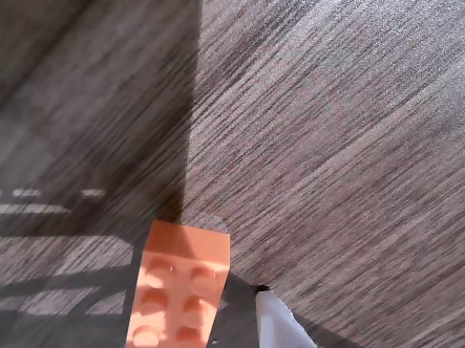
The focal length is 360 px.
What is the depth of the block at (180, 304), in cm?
8.6
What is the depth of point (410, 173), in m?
0.089
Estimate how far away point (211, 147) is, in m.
0.088
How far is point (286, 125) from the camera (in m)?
0.086
